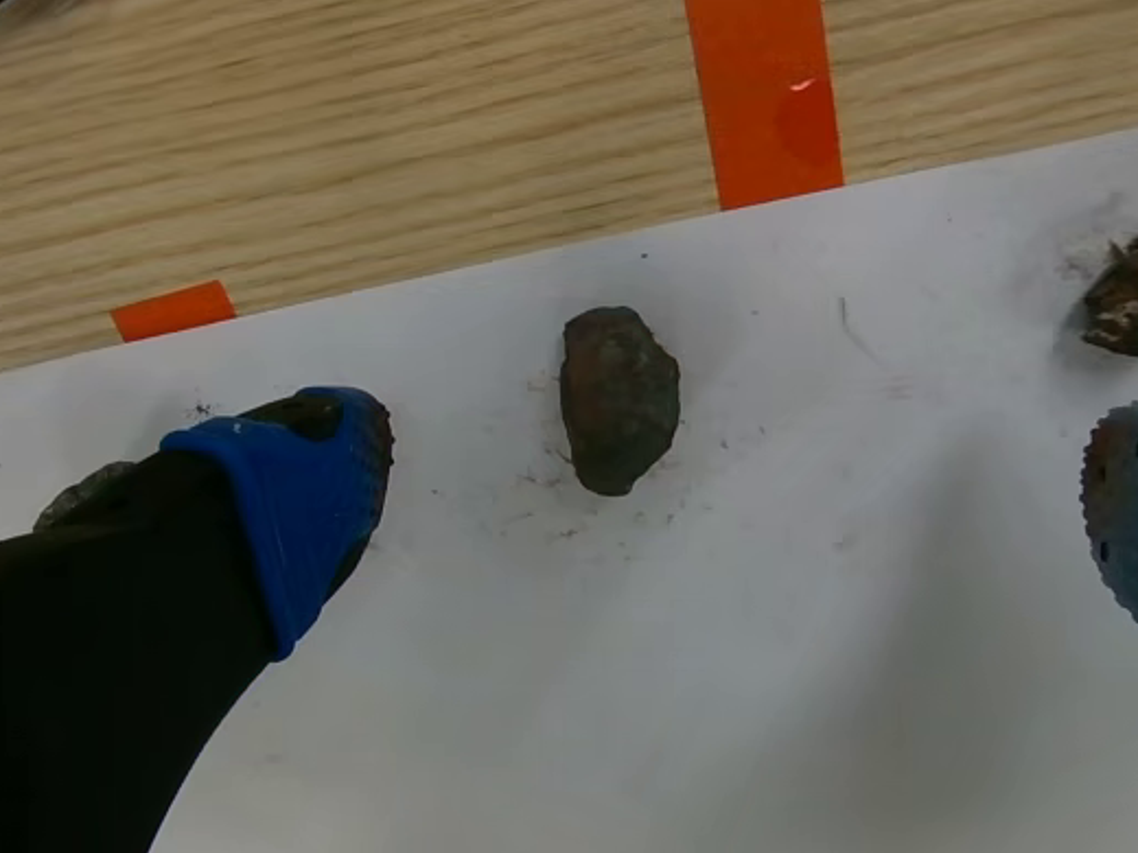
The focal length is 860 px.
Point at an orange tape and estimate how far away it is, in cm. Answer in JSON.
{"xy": [753, 31], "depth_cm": 13.0}
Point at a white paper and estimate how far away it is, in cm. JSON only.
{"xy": [808, 755], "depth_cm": 17.6}
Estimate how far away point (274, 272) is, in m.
0.140
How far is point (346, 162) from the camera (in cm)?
13.5
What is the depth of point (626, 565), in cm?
16.0
